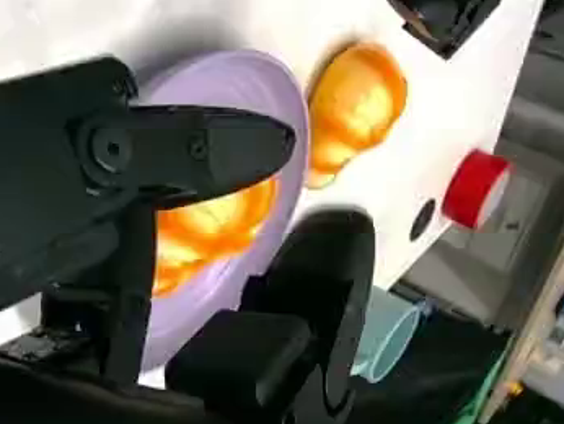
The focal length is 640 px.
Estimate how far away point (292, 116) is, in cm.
38.0
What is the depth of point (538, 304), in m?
1.95
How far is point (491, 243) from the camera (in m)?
2.07
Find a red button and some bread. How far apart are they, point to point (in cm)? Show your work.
Red button: pixel (478, 189), depth ≈ 75.6 cm
Bread: pixel (207, 227), depth ≈ 32.3 cm
Difference across the image ≈ 30.1 cm
Depth difference = 75.6 - 32.3 = 43.3 cm
Straight-line distance = sqrt(difference across the image^2 + depth difference^2) = sqrt(30.1^2 + 43.3^2) = 52.7 cm
